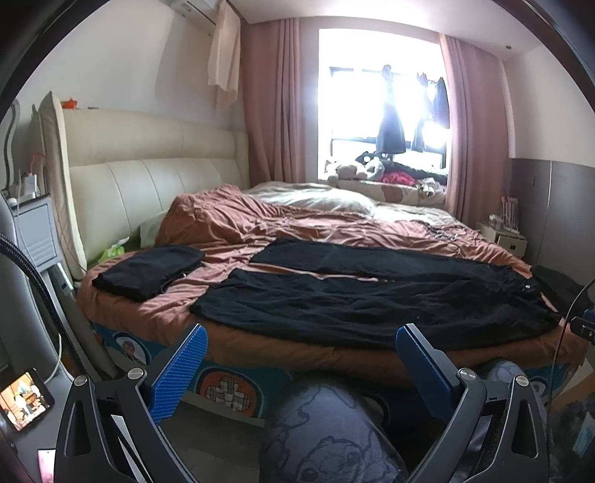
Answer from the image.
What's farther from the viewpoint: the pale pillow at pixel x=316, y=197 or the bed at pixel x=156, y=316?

The pale pillow.

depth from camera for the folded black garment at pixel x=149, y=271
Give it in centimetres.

Close to 49.2 centimetres.

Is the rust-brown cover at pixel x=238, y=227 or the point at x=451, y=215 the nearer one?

The rust-brown cover at pixel x=238, y=227 sits closer.

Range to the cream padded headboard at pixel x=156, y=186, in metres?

Estimated at 0.880 metres.

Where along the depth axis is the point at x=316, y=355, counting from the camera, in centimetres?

Estimated at 33.0 centimetres.

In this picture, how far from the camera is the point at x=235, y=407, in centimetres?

39.5 centimetres from the camera.

